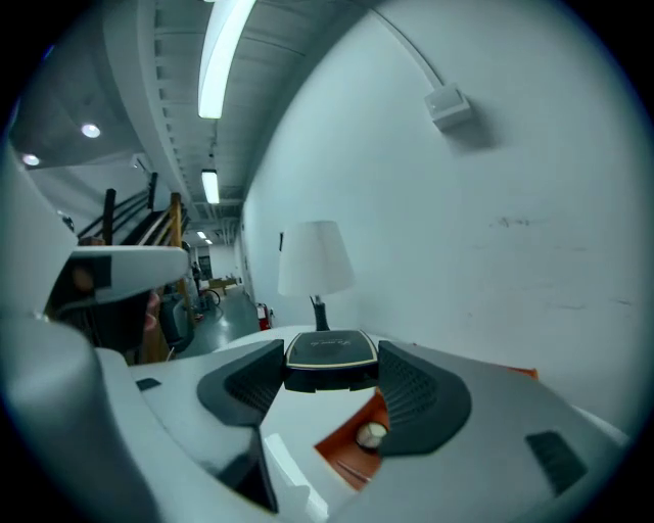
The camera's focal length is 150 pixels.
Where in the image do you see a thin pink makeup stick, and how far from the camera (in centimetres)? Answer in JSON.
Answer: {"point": null, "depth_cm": null}
